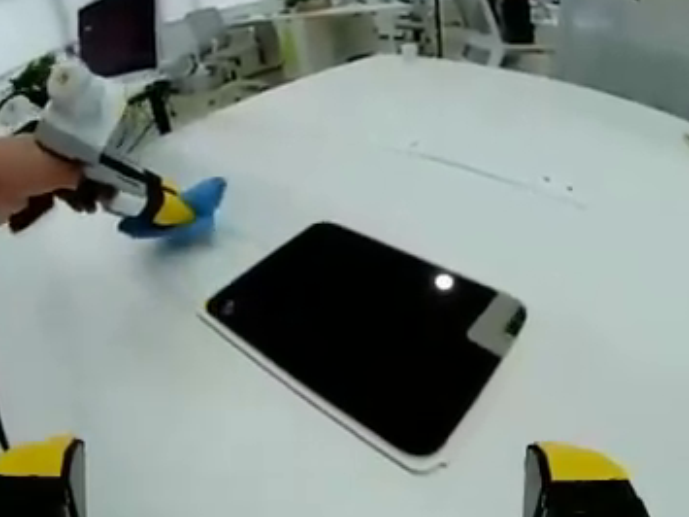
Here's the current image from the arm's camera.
Query: does the camera sit more than 10 cm from pixel (577, 310)
(yes/no)
Result: Yes.
Query: Find the depth of pixel (142, 28). Reply in plain English.
Result: 68.8 cm from the camera.
Query: Which is the far one, pixel (154, 255) or pixel (418, 179)? Reply in plain English.
Result: Pixel (418, 179), I'd say.
Query: What's the camera's distance to pixel (441, 234)? Reply in plain English.
Result: Maybe 39.3 cm.
Query: Please estimate how far pixel (577, 310) lies from pixel (441, 234). Reply in plain English.
Result: Just about 15.2 cm.
